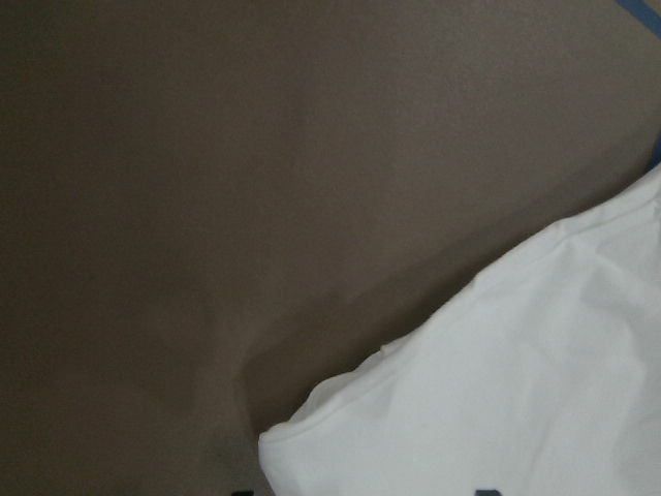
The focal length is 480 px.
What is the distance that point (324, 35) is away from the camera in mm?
194

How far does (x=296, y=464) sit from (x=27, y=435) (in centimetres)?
9.6

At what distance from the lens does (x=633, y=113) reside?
0.242m

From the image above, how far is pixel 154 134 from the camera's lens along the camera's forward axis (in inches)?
6.97

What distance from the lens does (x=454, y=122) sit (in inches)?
8.40

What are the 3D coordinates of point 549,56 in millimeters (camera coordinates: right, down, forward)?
(103, -92, 227)

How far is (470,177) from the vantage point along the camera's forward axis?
0.217 m

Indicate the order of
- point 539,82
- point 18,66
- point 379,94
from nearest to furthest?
point 18,66
point 379,94
point 539,82

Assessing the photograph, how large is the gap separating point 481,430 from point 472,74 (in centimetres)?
15.7

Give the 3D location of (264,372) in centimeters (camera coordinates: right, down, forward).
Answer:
(-2.6, 4.9, 19.2)

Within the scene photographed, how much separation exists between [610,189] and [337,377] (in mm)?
167

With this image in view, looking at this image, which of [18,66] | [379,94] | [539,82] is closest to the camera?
[18,66]

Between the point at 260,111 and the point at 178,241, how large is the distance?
0.196ft

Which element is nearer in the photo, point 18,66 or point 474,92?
point 18,66

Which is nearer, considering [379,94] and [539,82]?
[379,94]

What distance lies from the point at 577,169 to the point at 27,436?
25.9 centimetres

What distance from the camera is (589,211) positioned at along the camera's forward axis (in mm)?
222

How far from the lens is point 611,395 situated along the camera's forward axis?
228 millimetres

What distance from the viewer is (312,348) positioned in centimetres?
19.8

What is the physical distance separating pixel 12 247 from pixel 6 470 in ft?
0.257

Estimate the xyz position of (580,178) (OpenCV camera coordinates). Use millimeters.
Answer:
(122, -36, 235)

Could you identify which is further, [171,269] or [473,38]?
[473,38]

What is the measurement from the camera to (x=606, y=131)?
0.238m
